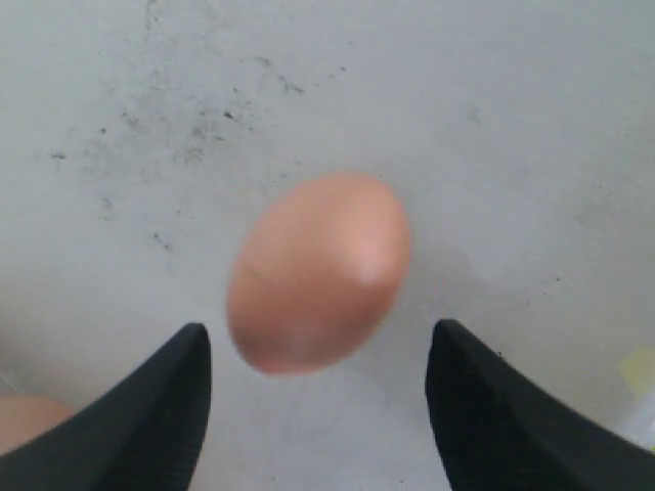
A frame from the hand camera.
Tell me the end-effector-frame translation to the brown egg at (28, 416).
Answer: 3.5 in to the left / 1.4 in down / 0.9 in forward
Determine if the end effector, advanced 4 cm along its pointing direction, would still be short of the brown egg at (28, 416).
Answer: no
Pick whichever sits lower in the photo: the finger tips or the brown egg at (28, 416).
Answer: the brown egg at (28, 416)
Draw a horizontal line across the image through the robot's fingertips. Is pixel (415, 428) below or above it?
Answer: below
